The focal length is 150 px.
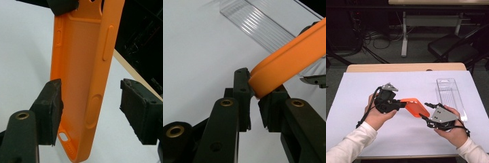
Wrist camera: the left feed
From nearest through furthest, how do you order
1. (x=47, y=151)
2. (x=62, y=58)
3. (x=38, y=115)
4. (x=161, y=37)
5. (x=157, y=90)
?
(x=38, y=115)
(x=62, y=58)
(x=47, y=151)
(x=161, y=37)
(x=157, y=90)

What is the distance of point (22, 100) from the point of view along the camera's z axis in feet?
0.772

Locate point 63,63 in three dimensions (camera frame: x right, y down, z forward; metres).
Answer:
(-0.019, -0.019, 0.154)

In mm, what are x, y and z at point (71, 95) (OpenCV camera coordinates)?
(-10, 14, 147)

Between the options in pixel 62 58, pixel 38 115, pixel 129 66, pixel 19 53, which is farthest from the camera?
pixel 129 66

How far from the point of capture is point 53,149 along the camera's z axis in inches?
8.08

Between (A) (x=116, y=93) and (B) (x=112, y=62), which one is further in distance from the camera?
(B) (x=112, y=62)

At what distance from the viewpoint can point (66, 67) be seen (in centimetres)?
15.1

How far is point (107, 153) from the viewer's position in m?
0.239

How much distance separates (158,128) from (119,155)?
0.660 feet

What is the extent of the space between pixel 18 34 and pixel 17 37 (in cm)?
1.6

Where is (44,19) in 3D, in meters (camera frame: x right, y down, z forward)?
(-0.117, -0.195, 0.464)

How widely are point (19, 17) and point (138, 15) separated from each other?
4.380 ft

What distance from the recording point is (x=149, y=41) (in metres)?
1.880

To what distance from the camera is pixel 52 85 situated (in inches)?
3.46

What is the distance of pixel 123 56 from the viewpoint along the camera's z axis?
6.321 ft

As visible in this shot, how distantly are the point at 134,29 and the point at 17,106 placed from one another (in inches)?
61.02

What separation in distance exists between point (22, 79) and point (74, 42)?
166 millimetres

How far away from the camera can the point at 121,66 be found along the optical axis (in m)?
0.480

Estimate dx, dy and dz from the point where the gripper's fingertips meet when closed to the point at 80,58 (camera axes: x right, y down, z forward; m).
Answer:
(-0.009, -0.026, 0.018)

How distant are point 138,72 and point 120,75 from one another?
1.629 meters

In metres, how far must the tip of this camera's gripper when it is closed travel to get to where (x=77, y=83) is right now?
0.028

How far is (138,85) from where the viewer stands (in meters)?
0.091

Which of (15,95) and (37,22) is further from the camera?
(37,22)

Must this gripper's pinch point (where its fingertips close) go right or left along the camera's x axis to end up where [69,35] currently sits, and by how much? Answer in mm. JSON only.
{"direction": "left", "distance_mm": 20}

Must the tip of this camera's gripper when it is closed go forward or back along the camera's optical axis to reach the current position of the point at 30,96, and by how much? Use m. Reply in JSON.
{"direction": "forward", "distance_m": 0.136}

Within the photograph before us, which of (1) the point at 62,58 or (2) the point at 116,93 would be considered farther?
(2) the point at 116,93
